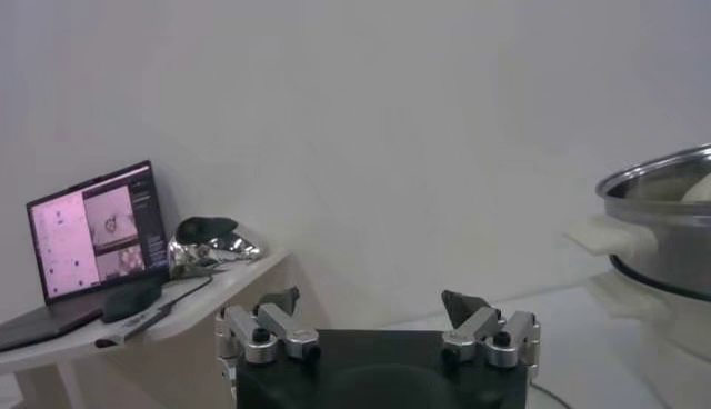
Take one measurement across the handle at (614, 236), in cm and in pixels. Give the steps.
True size ≈ 7.5 cm
Edge pixels: (568, 231), (656, 241)
Size in pixels = √((656 − 568)² + (241 − 231)²) = 89 px
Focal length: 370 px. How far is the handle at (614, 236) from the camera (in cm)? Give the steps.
Depth = focal length × true size ÷ size in pixels = 370 × 7.5 ÷ 89 = 31.2 cm
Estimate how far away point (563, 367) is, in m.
0.458
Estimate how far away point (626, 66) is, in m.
0.587
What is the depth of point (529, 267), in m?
0.663
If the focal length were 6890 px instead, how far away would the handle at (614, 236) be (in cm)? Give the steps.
Depth = focal length × true size ÷ size in pixels = 6890 × 7.5 ÷ 89 = 580.6 cm
